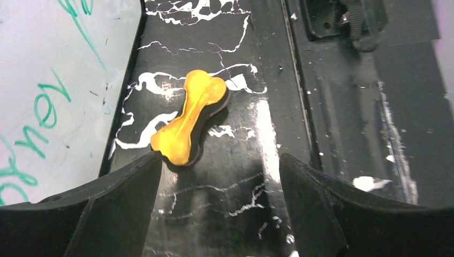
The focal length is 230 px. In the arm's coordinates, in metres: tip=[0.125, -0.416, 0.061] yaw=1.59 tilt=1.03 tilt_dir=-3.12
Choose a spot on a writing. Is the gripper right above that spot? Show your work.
Writing: at (13, 171)
Going straight down, the gripper lands at: (219, 160)
Gap right in the picture ≈ -0.112 m
Gap up in the picture ≈ -0.008 m
Picture right, in the arm's axes = (cos(yaw), sin(yaw)) = (cos(1.59), sin(1.59)) = (-0.019, 1.000)
Picture up, in the arm's axes = (-sin(yaw), cos(yaw)) = (-1.000, -0.019)
Move = gap right × picture right + gap up × picture up = -0.112 × (-0.019, 1.000) + (-0.008) × (-1.000, -0.019) = (0.010, -0.112) m
Goal = tip + move = (0.125, -0.416) + (0.010, -0.112) = (0.135, -0.528) m
Length of the move = √(0.010² + (-0.112)²) = 0.112 m
Lined up (within 0.02 m)? 0.112 ≥ 0.02, so no
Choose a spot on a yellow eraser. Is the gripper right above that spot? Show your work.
Yellow eraser: at (205, 88)
Going straight down, the gripper lands at: (219, 160)
Gap right in the picture ≈ -0.011 m
Gap up in the picture ≈ 0.053 m
Picture right, in the arm's axes = (cos(yaw), sin(yaw)) = (cos(1.59), sin(1.59)) = (-0.019, 1.000)
Picture up, in the arm's axes = (-sin(yaw), cos(yaw)) = (-1.000, -0.019)
Move = gap right × picture right + gap up × picture up = -0.011 × (-0.019, 1.000) + 0.053 × (-1.000, -0.019) = (-0.053, -0.012) m
Goal = tip + move = (0.125, -0.416) + (-0.053, -0.012) = (0.072, -0.428) m
Length of the move = √((-0.053)² + (-0.012)²) = 0.054 m
Lined up (within 0.02 m)? 0.054 ≥ 0.02, so no
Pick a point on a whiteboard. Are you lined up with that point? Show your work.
Whiteboard: at (67, 37)
Going straight down, the gripper lands at: (219, 160)
Gap right in the picture ≈ -0.093 m
Gap up in the picture ≈ 0.072 m
Picture right, in the arm's axes = (cos(yaw), sin(yaw)) = (cos(1.59), sin(1.59)) = (-0.019, 1.000)
Picture up, in the arm's axes = (-sin(yaw), cos(yaw)) = (-1.000, -0.019)
Move = gap right × picture right + gap up × picture up = -0.093 × (-0.019, 1.000) + 0.072 × (-1.000, -0.019) = (-0.070, -0.094) m
Goal = tip + move = (0.125, -0.416) + (-0.070, -0.094) = (0.055, -0.510) m
Length of the move = √((-0.070)² + (-0.094)²) = 0.117 m
Lined up (within 0.02 m)? 0.117 ≥ 0.02, so no
